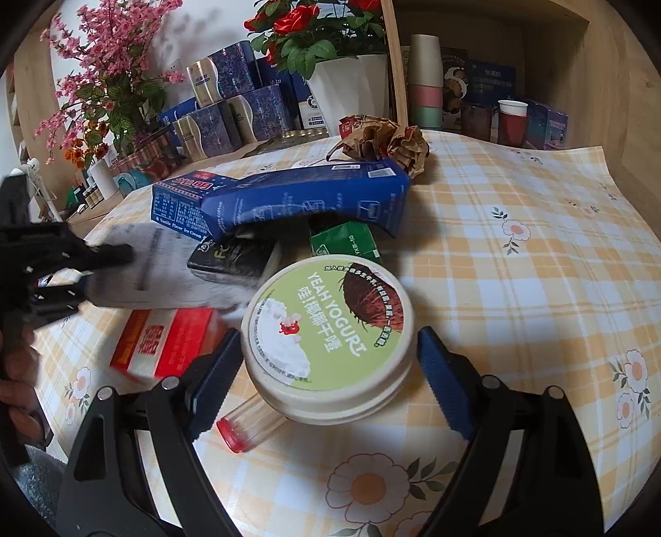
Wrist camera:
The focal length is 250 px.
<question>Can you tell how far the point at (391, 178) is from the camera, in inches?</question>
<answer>5.8 inches.</answer>
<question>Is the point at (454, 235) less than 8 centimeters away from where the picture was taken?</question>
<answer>No.</answer>
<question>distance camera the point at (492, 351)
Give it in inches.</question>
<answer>4.8 inches.</answer>
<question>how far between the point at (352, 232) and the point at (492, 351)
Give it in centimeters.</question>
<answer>11.3 centimeters.</answer>
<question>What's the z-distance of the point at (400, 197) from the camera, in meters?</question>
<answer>0.149 meters.</answer>
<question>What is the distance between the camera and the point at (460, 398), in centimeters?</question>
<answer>6.5 centimeters.</answer>
